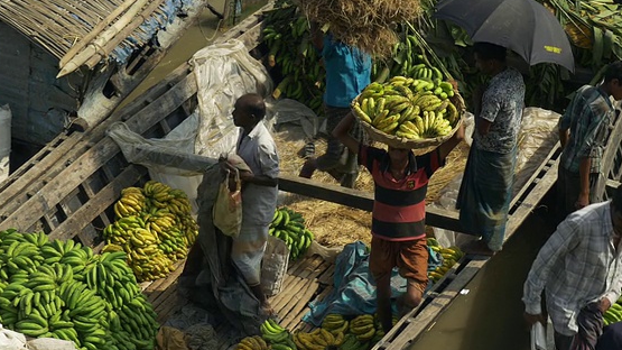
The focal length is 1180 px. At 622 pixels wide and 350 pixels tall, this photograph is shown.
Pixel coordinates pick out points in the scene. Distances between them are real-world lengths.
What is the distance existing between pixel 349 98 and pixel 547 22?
72.4 inches

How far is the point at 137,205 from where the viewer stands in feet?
26.0

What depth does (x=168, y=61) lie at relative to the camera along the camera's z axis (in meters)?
13.1

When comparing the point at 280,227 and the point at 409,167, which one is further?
the point at 280,227

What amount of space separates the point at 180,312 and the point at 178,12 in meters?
2.82

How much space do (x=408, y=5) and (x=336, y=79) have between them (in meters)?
0.78

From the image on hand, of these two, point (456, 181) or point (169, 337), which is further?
point (456, 181)

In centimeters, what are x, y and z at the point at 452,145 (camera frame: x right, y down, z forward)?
(76, -16, 636)

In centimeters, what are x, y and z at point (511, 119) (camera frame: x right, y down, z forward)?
(113, -31, 665)

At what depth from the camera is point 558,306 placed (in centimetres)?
608

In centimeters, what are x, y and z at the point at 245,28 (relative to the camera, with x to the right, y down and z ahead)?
(-54, -122, 978)

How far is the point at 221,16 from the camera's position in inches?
532

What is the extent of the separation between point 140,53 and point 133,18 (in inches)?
16.2

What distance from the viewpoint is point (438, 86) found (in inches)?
267

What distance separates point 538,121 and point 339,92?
1641 millimetres

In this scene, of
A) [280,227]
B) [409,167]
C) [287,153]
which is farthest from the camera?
[287,153]

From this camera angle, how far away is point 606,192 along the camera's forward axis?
8044 mm

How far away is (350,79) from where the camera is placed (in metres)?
8.32

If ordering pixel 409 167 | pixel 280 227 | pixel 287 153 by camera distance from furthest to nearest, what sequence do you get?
pixel 287 153, pixel 280 227, pixel 409 167

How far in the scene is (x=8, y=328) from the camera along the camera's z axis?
20.9ft

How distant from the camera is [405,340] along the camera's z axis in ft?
21.0

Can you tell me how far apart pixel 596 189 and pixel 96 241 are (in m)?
3.34

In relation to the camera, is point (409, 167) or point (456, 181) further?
point (456, 181)
